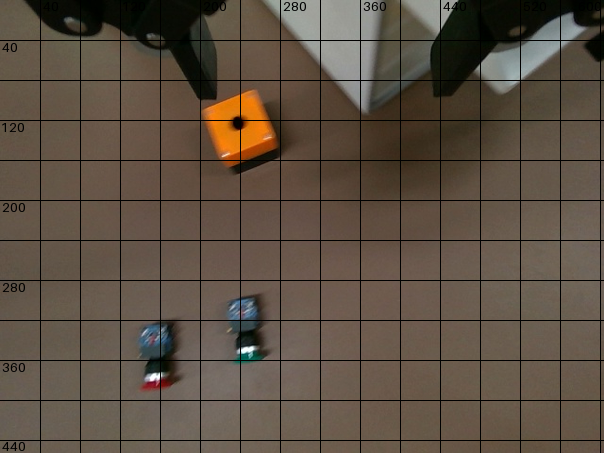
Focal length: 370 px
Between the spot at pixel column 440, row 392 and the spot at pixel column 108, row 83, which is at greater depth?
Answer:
The spot at pixel column 108, row 83
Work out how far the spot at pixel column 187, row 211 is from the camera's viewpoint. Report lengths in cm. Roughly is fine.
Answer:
Approximately 52 centimetres
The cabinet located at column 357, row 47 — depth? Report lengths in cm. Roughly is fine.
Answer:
Approximately 41 centimetres
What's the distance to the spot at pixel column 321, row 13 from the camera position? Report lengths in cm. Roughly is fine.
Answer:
Approximately 44 centimetres
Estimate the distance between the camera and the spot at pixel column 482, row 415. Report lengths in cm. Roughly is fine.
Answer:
Approximately 43 centimetres
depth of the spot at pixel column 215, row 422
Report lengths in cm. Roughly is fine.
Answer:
Approximately 45 centimetres
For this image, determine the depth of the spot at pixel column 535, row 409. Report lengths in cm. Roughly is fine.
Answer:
Approximately 43 centimetres
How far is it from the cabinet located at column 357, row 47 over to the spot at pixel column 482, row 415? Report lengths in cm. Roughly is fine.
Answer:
Approximately 46 centimetres
